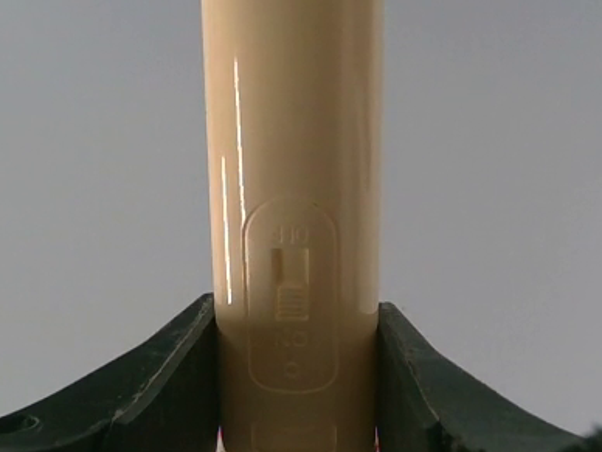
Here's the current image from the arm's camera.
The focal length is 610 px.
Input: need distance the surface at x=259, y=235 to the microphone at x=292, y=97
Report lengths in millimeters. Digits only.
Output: 25
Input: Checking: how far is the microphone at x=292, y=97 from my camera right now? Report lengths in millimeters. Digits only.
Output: 104
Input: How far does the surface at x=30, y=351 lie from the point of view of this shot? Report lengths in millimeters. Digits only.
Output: 662
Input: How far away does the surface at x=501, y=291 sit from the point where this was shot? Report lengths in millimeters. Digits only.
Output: 635
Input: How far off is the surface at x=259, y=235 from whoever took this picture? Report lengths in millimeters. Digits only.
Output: 109
